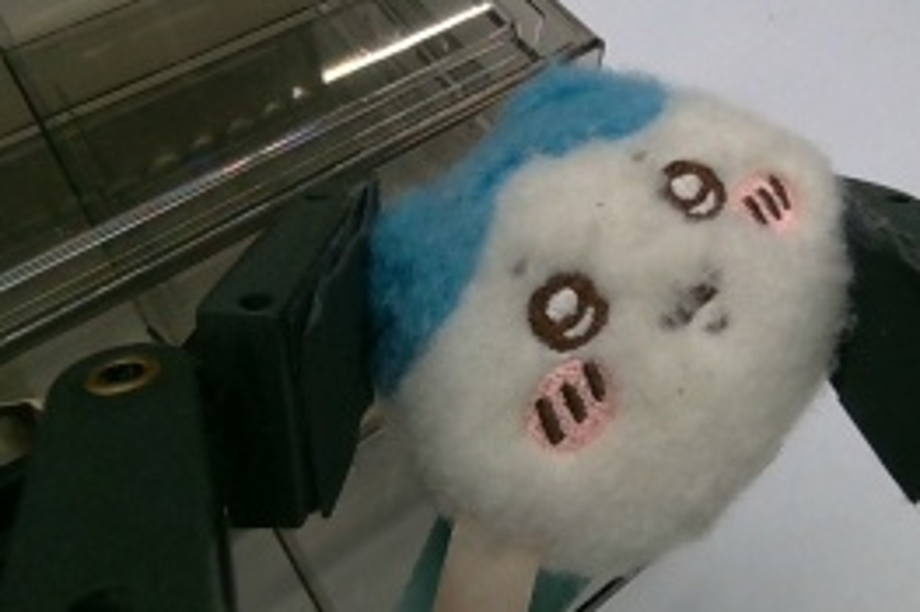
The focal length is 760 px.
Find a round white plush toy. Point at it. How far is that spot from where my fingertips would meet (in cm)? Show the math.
Where the fingertips would meet: at (617, 237), depth ≈ 11.2 cm
Round white plush toy: at (606, 274), depth ≈ 7.0 cm
Ahead = object depth - fingertip depth = 7.0 - 11.2 = -4.2 cm
Right of the fingertips ≈ -0.5 cm
Down from the fingertips ≈ 0.3 cm
Distance = sqrt(ahead^2 + right^2 + down^2) = sqrt((-4.2)^2 + (-0.5)^2 + 0.3^2) = 4.2 cm
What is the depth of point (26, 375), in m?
0.102
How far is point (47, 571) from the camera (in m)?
0.049
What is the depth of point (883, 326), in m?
0.081
